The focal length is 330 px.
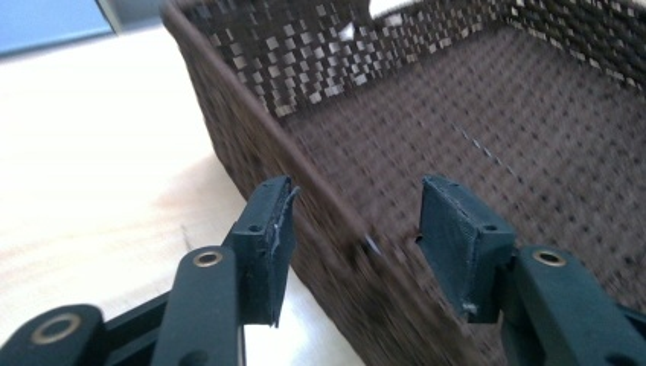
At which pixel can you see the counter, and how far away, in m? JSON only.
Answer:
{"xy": [98, 166], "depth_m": 0.264}

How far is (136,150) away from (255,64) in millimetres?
124

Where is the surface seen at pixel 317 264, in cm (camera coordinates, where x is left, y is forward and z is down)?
(0.3, 17.1, 4.2)

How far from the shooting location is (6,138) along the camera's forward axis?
0.277m

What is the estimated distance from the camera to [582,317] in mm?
52

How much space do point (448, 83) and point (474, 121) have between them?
5.2 cm

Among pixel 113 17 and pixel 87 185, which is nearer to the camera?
pixel 87 185

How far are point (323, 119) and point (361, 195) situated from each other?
82 mm

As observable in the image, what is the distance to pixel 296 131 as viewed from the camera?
282 mm

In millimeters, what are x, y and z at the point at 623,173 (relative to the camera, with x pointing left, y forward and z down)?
(-245, 268, -8)

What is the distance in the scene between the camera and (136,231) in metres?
0.234

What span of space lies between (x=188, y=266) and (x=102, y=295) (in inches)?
7.51

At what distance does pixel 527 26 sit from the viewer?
374mm

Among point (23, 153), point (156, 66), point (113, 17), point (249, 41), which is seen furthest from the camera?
point (113, 17)

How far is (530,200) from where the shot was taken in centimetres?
25.2

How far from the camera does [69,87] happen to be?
12.34 inches

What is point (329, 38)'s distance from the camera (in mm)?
274

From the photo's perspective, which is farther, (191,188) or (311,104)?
(311,104)
